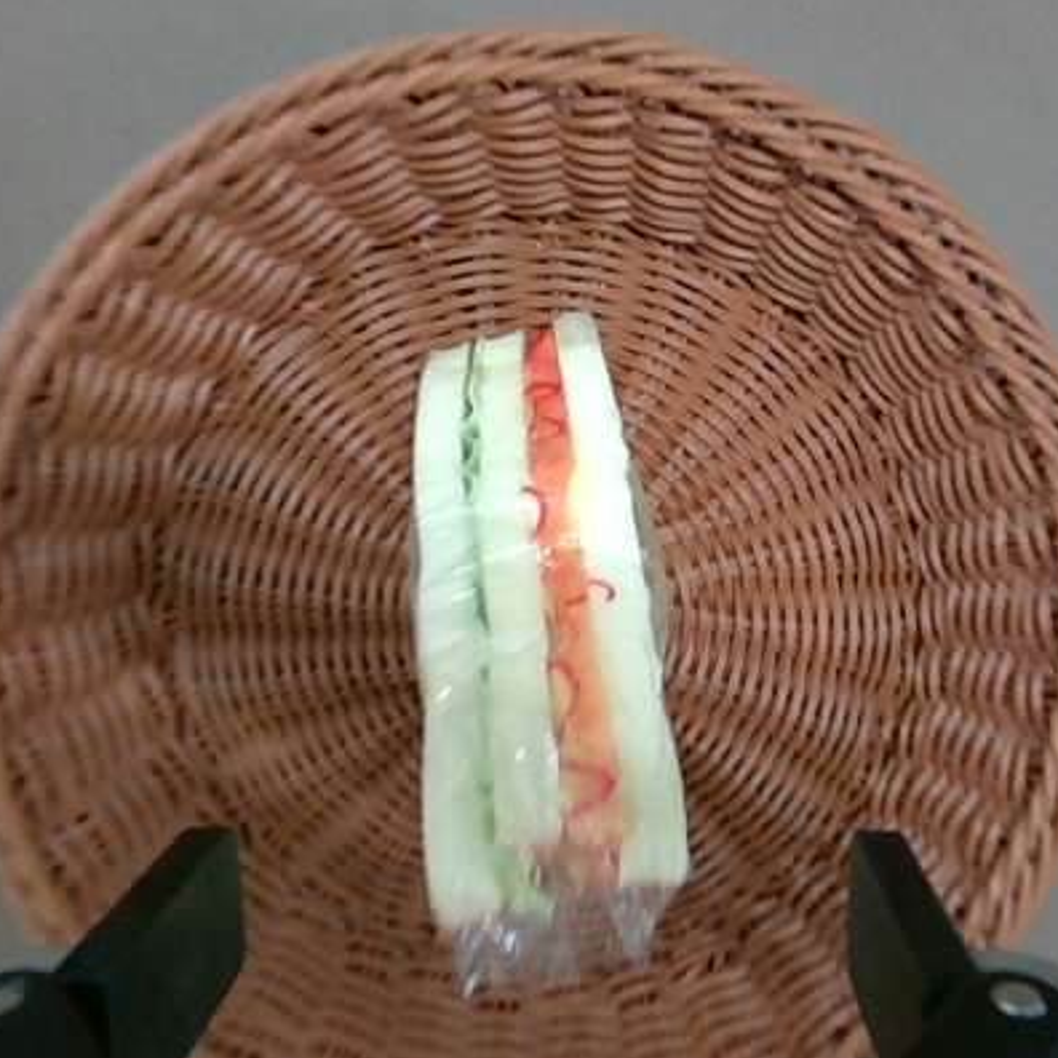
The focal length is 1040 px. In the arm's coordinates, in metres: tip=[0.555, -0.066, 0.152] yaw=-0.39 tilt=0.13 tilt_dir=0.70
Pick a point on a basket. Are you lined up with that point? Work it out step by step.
Basket: pixel (891, 396)
Going straight down, the gripper lands at: (554, 781)
Error right in the picture ≈ 0.095 m
Error up in the picture ≈ 0.078 m
Picture right, in the arm's axes = (cos(yaw), sin(yaw)) = (cos(-0.39), sin(-0.39)) = (0.925, -0.380)
Picture up, in the arm's axes = (-sin(yaw), cos(yaw)) = (0.380, 0.925)
Move = error right · picture right + error up · picture up = 0.095 · (0.925, -0.380) + 0.078 · (0.380, 0.925) = (0.118, 0.036) m
Goal = tip + move = (0.555, -0.066) + (0.118, 0.036) = (0.673, -0.030) m
Length of the move = √(0.118² + 0.036²) = 0.123 m
Lined up (within 0.02 m)? 0.123 ≥ 0.02, so no
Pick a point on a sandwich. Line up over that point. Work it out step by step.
Sandwich: pixel (546, 637)
Going straight down, the gripper lands at: (554, 781)
Error right in the picture ≈ -0.002 m
Error up in the picture ≈ 0.026 m
Picture right, in the arm's axes = (cos(yaw), sin(yaw)) = (cos(-0.39), sin(-0.39)) = (0.925, -0.380)
Picture up, in the arm's axes = (-sin(yaw), cos(yaw)) = (0.380, 0.925)
Move = error right · picture right + error up · picture up = -0.002 · (0.925, -0.380) + 0.026 · (0.380, 0.925) = (0.008, 0.025) m
Goal = tip + move = (0.555, -0.066) + (0.008, 0.025) = (0.563, -0.041) m
Length of the move = √(0.008² + 0.025²) = 0.026 m
Lined up to begin with (within 0.02 m)? 0.026 ≥ 0.02, so no
